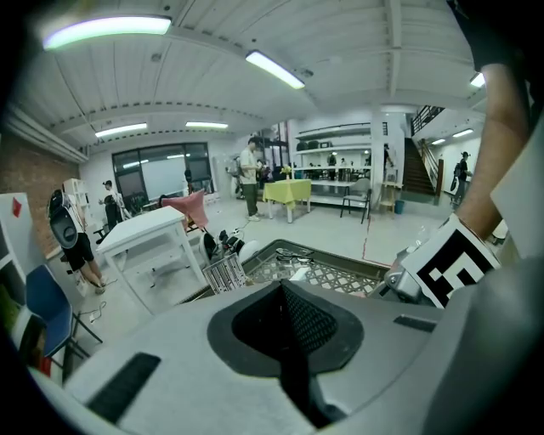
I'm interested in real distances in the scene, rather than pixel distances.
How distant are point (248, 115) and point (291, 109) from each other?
1.33 metres

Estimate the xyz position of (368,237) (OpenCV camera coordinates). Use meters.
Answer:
(1.383, 0.298, 1.685)

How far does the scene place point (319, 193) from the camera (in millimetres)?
3778

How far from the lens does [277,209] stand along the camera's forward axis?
326.3 centimetres

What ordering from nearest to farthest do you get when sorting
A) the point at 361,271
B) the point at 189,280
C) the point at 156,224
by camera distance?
the point at 361,271 < the point at 156,224 < the point at 189,280

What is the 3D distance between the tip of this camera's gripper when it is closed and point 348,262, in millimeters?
410

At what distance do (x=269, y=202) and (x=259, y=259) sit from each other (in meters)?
2.11

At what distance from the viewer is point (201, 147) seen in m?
4.18

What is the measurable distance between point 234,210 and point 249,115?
9.775 ft

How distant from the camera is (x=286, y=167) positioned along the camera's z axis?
2.27 meters

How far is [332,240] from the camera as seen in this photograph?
175.0 cm

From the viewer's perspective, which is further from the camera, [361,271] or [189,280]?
[189,280]

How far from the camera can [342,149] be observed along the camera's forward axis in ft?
8.14

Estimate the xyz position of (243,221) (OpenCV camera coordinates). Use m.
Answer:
(-0.699, 0.077, 2.673)

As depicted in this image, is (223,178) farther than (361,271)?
Yes

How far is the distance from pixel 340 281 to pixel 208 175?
5554 mm

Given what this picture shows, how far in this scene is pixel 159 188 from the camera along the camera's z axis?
135.75 inches

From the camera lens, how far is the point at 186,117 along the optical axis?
253.7cm

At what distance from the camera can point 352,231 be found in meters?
1.91

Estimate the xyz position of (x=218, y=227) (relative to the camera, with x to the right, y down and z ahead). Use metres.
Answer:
(-1.190, 0.195, 2.478)

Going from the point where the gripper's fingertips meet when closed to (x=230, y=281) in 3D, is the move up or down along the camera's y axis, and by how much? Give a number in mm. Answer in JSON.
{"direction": "down", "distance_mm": 100}

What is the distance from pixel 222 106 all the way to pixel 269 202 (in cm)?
278.7

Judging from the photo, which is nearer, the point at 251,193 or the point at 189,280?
the point at 189,280

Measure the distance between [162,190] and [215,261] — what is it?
4.30 meters

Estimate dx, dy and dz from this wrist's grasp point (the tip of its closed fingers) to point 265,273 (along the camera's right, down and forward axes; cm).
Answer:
(-4.6, 14.6, 32.1)

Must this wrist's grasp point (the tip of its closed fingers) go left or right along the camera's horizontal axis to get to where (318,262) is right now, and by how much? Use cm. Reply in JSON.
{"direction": "right", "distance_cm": 15.0}

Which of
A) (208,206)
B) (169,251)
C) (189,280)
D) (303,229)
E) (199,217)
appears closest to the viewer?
(169,251)
